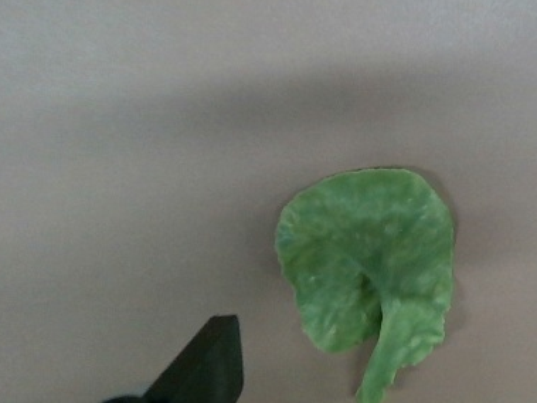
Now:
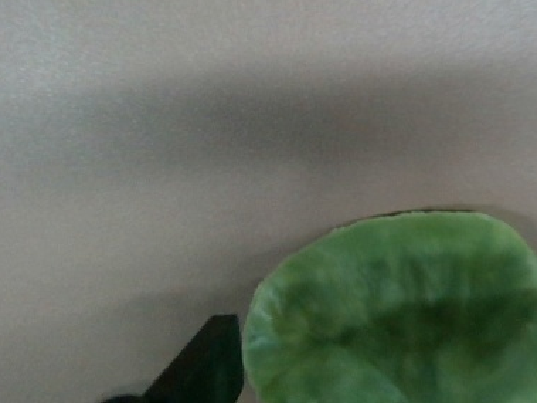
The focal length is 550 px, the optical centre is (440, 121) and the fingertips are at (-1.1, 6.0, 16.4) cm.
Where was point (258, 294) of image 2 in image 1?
[284, 212]
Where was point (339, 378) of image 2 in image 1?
[327, 261]
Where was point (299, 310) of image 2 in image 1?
[307, 220]
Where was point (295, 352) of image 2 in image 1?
[304, 244]
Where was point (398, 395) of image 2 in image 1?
[360, 267]
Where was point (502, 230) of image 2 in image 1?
[416, 179]
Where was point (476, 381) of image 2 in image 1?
[402, 260]
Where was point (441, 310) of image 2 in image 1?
[384, 223]
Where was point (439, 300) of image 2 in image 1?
[383, 217]
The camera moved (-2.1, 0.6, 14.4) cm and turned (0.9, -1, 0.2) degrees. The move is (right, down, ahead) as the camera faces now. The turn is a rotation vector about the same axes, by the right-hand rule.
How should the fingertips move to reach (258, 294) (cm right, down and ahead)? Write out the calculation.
Match in image 1: (284, 212)
Lens distortion: small
Corrected for the turn = (284, 212) rotated by (-0.9, 1, -0.2) degrees = (294, 221)
Shift in y = 221 - 294 = -73 px
Pixels from centre = 221 - 121 = 100 px
Depth = (focal length * move down - pixels from centre * move ahead) / shift = (550 * 0.6 - 100 * 14.4) / (-73) = (330 - 1440) / (-73) = -1110 / (-73) = 15.2 cm
Right of the camera = (x - centre x) * depth / focal length = (258 - 440) * 15.2 / 550 = -5.0 cm
Down from the camera = (y - centre y) * depth / focal length = (294 - 121) * 15.2 / 550 = 4.8 cm
From the fingertips = (right, down, depth) - fingertips = (-5.0, 4.8, 15.2) - (-1.1, 6.0, 16.4) = (-3.9, -1.2, -1.2) cm
Is that point where the fingertips would close? maybe
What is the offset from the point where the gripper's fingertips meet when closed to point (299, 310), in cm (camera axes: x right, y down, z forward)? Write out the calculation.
Match in image 1: (307, 220)
Lens distortion: small
Corrected for the turn = (307, 220) rotated by (-0.9, 1, -0.2) degrees = (317, 229)
Shift in y = 229 - 310 = -81 px
Pixels from centre = 229 - 121 = 108 px
Depth = (focal length * move down - pixels from centre * move ahead) / shift = (550 * 0.6 - 108 * 14.4) / (-81) = (330 - 1555.2) / (-81) = -1225.2 / (-81) = 15.1 cm
Right of the camera = (x - centre x) * depth / focal length = (299 - 440) * 15.1 / 550 = -3.9 cm
Down from the camera = (y - centre y) * depth / focal length = (310 - 121) * 15.1 / 550 = 5.2 cm
From the fingertips = (right, down, depth) - fingertips = (-3.9, 5.2, 15.1) - (-1.1, 6.0, 16.4) = (-2.8, -0.8, -1.3) cm
Is that point where the fingertips would close? maybe
